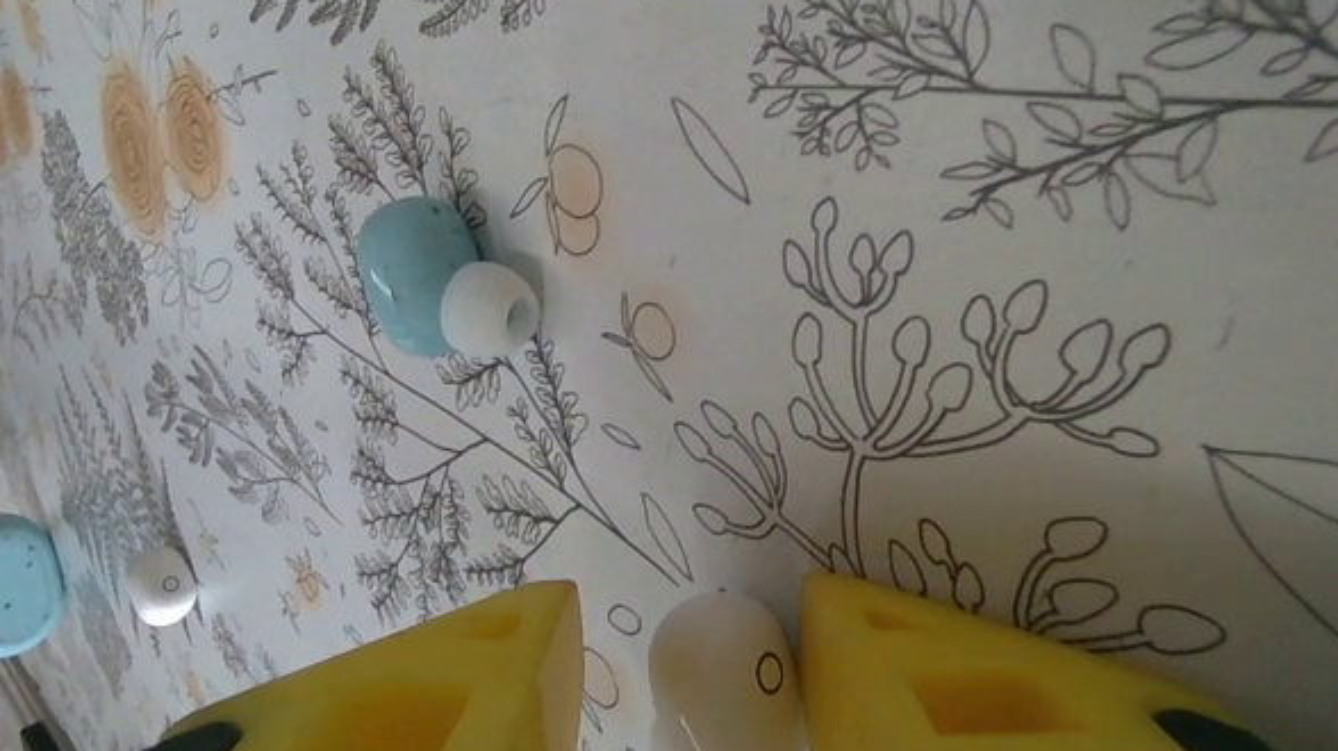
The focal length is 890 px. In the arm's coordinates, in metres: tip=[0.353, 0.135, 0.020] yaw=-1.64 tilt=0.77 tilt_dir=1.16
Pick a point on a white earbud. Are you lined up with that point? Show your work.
White earbud: at (724, 722)
Where the gripper would land if it went straight down: (691, 620)
Offset right in the image ≈ 0.008 m
Offset up in the image ≈ -0.007 m
Image right, in the arm's axes = (cos(yaw), sin(yaw)) = (cos(-1.64), sin(-1.64)) = (-0.069, -0.998)
Image up, in the arm's axes = (-sin(yaw), cos(yaw)) = (0.998, -0.069)
Move = offset right × image right + offset up × image up = 0.008 × (-0.069, -0.998) + (-0.007) × (0.998, -0.069) = (-0.008, -0.008) m
Target = tip + move = (0.353, 0.135) + (-0.008, -0.008) = (0.345, 0.127) m
Length of the move = √((-0.008)² + (-0.008)²) = 0.011 m
Lined up (within 0.02 m)? 0.011 < 0.02, so yes
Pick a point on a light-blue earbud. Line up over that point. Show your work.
Light-blue earbud: at (435, 281)
Where the gripper would land if it went straight down: (691, 620)
Offset right in the image ≈ -0.040 m
Offset up in the image ≈ 0.031 m
Image right, in the arm's axes = (cos(yaw), sin(yaw)) = (cos(-1.64), sin(-1.64)) = (-0.069, -0.998)
Image up, in the arm's axes = (-sin(yaw), cos(yaw)) = (0.998, -0.069)
Move = offset right × image right + offset up × image up = -0.040 × (-0.069, -0.998) + 0.031 × (0.998, -0.069) = (0.034, 0.038) m
Target = tip + move = (0.353, 0.135) + (0.034, 0.038) = (0.387, 0.173) m
Length of the move = √(0.034² + 0.038²) = 0.051 m
Already lined up (within 0.02 m)? 0.051 ≥ 0.02, so no
